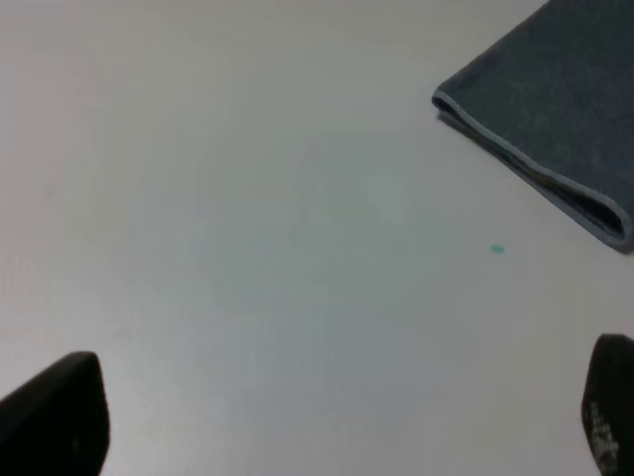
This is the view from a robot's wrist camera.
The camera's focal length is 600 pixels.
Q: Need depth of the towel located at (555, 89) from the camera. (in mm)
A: 464 millimetres from the camera.
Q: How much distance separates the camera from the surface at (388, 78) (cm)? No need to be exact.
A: 49 centimetres or so.
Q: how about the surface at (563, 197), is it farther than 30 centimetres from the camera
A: Yep
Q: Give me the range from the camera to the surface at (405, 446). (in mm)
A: Close to 343 millimetres.
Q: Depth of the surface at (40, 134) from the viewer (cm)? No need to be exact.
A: It's roughly 45 centimetres from the lens.
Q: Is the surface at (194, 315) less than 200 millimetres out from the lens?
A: Nope
